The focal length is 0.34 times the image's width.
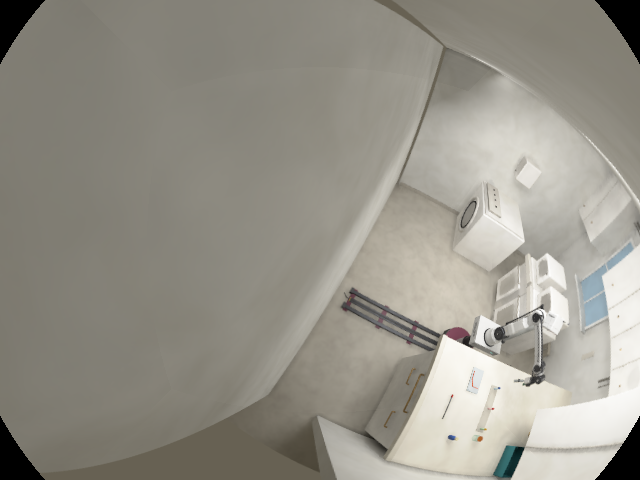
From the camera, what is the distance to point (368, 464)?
78.8cm

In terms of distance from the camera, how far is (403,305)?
257.4 centimetres

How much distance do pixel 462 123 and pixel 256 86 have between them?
3442 mm

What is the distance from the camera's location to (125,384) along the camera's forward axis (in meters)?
0.170

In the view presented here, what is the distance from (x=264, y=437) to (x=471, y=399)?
202.9 centimetres

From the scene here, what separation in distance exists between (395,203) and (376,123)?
308.8 centimetres

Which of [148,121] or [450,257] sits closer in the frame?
[148,121]

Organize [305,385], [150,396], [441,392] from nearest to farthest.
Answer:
[150,396], [441,392], [305,385]

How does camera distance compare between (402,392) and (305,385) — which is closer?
(402,392)

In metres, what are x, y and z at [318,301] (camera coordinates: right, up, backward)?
(-0.011, -0.452, -1.574)

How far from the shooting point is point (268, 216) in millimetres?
366

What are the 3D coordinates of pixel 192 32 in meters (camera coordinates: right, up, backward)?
(-0.099, 0.161, -0.095)

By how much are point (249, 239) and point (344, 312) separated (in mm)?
2352

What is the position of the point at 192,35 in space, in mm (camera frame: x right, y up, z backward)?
(-99, 160, -97)

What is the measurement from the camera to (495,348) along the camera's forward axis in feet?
4.835

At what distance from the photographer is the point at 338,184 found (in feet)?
2.106

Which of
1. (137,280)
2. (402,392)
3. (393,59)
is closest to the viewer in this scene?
(137,280)

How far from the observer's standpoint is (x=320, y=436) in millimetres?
1133

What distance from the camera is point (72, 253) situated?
0.298ft

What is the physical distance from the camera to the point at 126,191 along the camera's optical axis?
0.411 feet

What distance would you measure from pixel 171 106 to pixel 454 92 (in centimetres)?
343.0

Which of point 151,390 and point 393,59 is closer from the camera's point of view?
point 151,390

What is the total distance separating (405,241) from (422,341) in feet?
4.860
